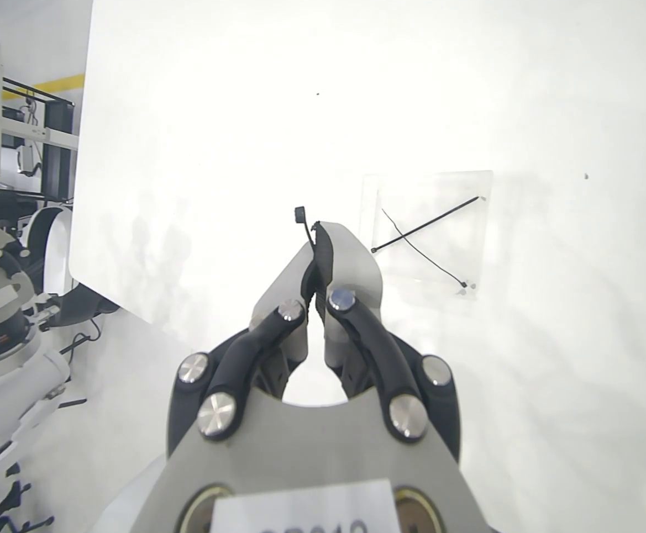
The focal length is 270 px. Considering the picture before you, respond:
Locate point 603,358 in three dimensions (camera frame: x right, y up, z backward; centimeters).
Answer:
(19.9, -6.4, -18.3)

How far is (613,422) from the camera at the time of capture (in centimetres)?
18.5

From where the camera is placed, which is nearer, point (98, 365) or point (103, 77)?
point (103, 77)

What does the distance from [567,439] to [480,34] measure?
0.322m

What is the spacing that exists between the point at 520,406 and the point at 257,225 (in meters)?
0.304

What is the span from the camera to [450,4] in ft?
0.628

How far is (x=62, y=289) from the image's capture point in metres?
1.403

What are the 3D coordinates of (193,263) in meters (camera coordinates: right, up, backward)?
(-0.188, 0.007, -0.364)

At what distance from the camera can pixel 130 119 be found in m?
0.401

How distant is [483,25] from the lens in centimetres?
18.5

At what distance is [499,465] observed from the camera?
220mm

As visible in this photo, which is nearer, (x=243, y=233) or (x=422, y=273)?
(x=422, y=273)

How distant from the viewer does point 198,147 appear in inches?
13.40

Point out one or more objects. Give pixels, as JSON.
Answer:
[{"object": "clear sheet", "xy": [460, 191]}]

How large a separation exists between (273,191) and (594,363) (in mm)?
318

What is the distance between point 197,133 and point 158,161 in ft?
0.314

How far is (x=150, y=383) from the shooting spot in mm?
1842

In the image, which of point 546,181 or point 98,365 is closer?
point 546,181
